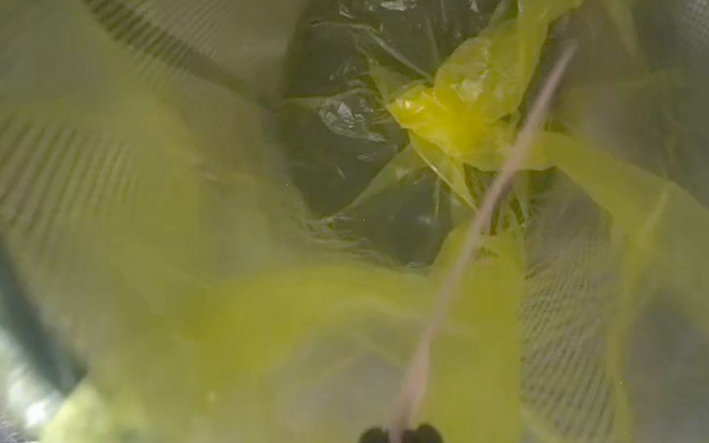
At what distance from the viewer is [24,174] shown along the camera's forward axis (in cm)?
10.9

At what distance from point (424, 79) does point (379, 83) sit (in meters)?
0.028

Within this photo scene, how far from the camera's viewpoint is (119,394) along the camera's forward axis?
0.341 feet

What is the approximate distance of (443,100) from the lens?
1.039 feet

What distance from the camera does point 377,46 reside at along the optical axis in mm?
326

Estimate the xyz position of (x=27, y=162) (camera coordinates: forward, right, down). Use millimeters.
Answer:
(110, -63, -11)

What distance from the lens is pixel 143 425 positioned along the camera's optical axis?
0.103m

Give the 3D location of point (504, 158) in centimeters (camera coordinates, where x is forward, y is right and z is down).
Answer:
(30.9, 8.7, -3.4)

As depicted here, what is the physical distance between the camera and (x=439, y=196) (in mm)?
333

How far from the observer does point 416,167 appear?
33.2 centimetres

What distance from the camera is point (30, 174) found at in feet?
0.362

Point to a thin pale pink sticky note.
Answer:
(491, 203)
